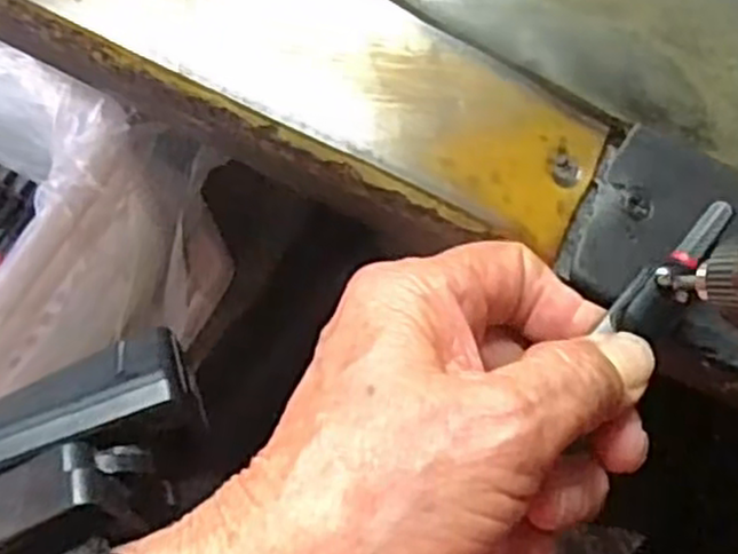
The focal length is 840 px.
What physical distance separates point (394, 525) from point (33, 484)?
0.241 feet

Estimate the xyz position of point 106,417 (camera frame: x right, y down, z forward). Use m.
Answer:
(-0.056, 0.029, 0.179)

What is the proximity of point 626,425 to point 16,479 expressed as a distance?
139 millimetres

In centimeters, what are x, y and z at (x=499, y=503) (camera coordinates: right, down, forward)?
(2.5, 4.3, 16.4)

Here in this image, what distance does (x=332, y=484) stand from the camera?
0.158 m

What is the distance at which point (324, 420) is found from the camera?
0.168 metres

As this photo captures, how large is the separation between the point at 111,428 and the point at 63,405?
15 millimetres

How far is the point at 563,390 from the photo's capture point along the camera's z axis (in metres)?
0.182

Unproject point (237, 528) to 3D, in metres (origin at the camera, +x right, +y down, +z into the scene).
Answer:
(-0.025, 0.046, 0.159)

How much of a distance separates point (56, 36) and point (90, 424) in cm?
12.4

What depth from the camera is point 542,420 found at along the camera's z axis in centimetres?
17.2

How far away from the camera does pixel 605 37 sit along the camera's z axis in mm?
238

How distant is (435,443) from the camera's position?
0.538 ft

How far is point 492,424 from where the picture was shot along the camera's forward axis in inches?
6.61

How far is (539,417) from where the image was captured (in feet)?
0.566

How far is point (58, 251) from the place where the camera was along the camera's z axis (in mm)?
347
